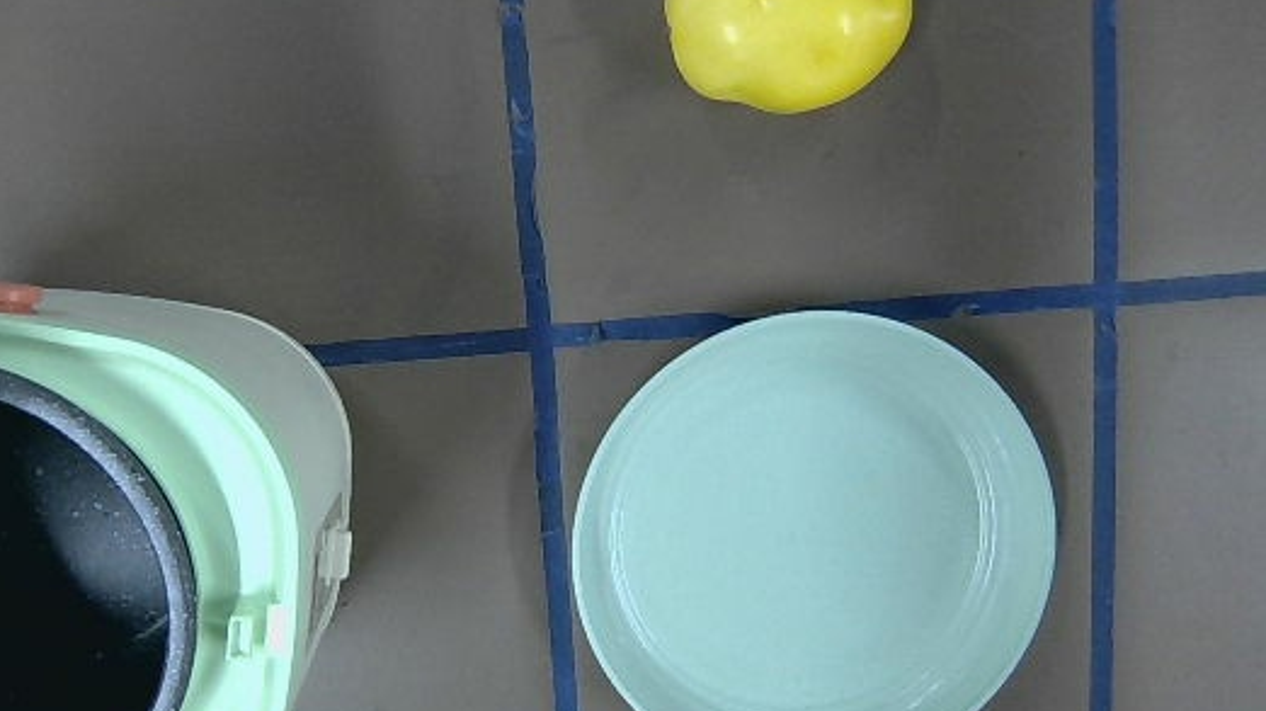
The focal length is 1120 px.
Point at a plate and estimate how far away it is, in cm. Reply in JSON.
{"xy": [816, 530], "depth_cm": 48.2}
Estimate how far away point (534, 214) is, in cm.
46.7
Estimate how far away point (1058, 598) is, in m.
0.50
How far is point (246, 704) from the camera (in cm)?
32.9
